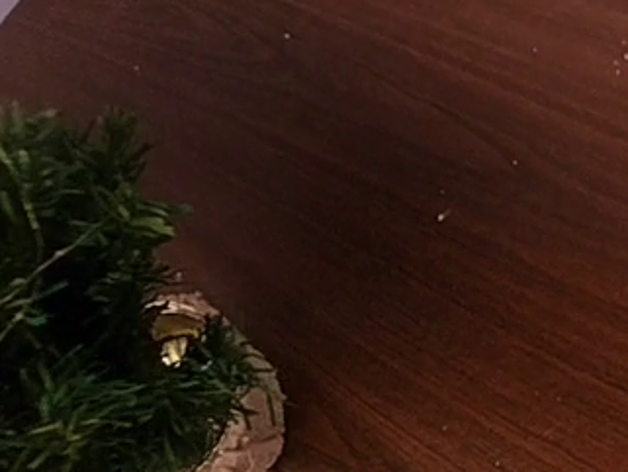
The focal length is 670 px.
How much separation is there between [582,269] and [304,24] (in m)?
0.279

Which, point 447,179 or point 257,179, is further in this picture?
point 257,179

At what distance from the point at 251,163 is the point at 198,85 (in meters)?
0.098

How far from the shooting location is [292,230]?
0.415 m

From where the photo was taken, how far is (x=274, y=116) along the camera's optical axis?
459mm

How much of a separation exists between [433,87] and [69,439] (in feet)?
1.084

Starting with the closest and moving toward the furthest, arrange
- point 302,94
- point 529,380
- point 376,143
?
point 529,380 → point 376,143 → point 302,94

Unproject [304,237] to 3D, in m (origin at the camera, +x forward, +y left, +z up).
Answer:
(0.409, 0.006, -0.001)

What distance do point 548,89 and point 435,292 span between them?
14.5cm

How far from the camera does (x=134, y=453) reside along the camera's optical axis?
0.599 ft

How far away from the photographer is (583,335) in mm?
318

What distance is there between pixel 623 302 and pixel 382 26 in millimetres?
256

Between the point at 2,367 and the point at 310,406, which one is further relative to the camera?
the point at 310,406

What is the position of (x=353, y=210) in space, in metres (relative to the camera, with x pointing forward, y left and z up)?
(0.403, -0.024, 0.015)

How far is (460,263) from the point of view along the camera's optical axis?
1.187 feet

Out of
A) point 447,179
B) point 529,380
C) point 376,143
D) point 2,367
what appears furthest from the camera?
point 376,143

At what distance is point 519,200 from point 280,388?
0.171 meters

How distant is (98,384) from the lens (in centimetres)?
16.5

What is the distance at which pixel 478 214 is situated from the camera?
0.369 meters

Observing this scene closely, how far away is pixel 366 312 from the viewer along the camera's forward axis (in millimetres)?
373

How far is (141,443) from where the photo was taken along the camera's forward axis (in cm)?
18.5

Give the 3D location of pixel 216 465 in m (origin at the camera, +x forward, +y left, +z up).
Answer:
(0.297, 0.047, -0.107)

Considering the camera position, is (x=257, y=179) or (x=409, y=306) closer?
(x=409, y=306)
